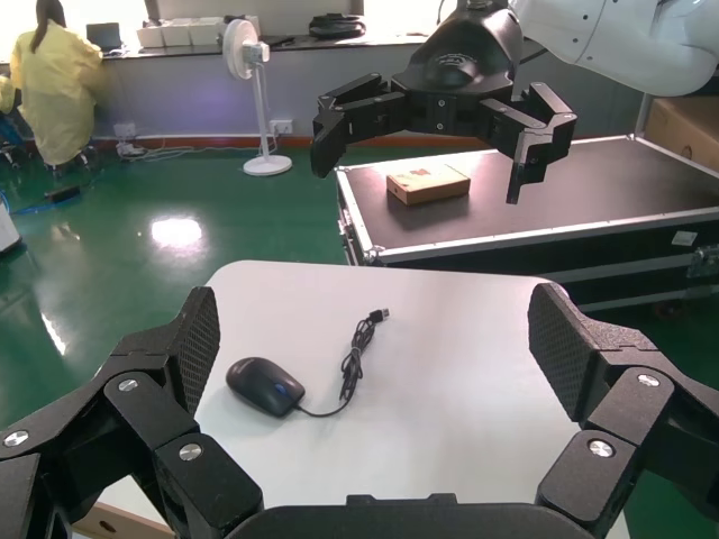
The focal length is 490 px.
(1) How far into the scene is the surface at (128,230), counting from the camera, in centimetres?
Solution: 265.6 cm
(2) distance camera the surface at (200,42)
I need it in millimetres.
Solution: 3264 mm
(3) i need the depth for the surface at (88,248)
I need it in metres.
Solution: 2.486 m
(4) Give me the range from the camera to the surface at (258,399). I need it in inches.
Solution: 24.3 in
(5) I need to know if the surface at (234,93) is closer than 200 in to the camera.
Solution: yes
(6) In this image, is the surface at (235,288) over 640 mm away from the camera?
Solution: yes
